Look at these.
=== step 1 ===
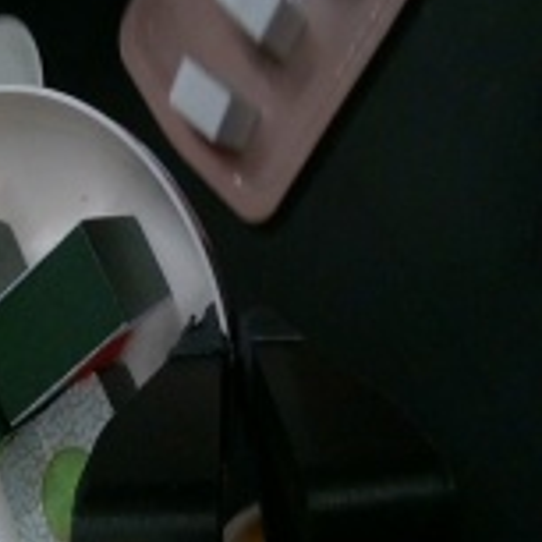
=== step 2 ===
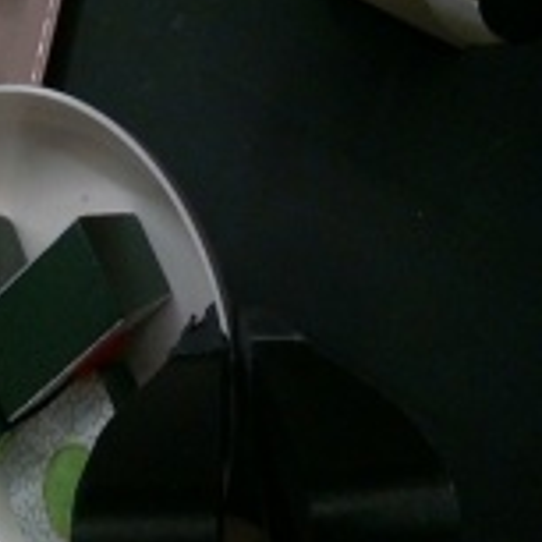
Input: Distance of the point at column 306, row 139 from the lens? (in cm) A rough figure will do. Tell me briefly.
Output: That's 25 centimetres.
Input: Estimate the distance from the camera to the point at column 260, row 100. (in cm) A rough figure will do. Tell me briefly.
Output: Maybe 26 centimetres.
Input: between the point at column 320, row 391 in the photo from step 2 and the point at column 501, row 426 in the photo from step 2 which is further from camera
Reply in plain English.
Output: The point at column 501, row 426 in the photo from step 2.
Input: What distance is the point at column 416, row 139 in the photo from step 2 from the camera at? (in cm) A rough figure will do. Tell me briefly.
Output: Its depth is about 25 centimetres.
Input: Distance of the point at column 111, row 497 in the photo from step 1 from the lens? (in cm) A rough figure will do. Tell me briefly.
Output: 7 centimetres, roughly.
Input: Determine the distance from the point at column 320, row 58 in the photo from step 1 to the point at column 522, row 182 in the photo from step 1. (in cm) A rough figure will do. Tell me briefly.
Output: They're about 12 centimetres apart.
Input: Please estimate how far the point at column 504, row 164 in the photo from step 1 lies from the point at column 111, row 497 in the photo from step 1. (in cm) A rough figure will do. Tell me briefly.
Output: Around 26 centimetres, point to point.
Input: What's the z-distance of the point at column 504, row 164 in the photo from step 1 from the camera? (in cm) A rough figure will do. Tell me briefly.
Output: Somewhere near 29 centimetres.
